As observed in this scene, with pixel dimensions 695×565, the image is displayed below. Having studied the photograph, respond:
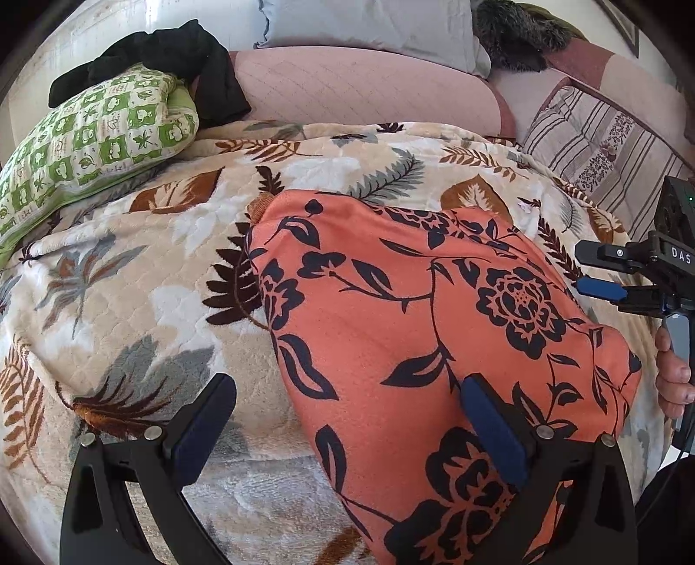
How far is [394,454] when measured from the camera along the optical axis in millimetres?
83

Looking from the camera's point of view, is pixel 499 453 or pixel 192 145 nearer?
pixel 499 453

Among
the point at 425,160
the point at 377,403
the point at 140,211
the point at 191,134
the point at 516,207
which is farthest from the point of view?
the point at 425,160

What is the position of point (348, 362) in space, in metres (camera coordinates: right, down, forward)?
(0.001, 0.025, 0.103)

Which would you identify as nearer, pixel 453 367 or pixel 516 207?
pixel 453 367

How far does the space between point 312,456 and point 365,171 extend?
13.05 inches

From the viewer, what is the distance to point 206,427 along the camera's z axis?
0.080m

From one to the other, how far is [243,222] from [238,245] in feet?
0.117

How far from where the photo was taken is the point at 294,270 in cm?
13.7

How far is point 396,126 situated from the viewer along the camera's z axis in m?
0.452

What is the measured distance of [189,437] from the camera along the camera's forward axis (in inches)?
2.65

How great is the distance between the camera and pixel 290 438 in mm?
121

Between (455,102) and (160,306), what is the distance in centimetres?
67.1

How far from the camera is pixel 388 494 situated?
2.93 inches

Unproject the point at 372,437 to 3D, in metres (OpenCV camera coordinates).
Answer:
(0.009, 0.050, 0.087)

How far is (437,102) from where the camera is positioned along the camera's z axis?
17.63 inches

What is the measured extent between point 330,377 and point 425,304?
60mm

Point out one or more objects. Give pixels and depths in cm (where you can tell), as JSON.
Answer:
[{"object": "black garment", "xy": [173, 57]}, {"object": "striped cushion", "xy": [599, 139]}, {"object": "grey pillow", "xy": [369, 21]}, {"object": "green checked pillow", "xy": [87, 144]}, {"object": "pink bolster", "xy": [360, 95], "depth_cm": 40.7}, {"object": "leaf-patterned blanket", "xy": [130, 296], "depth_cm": 17.4}]
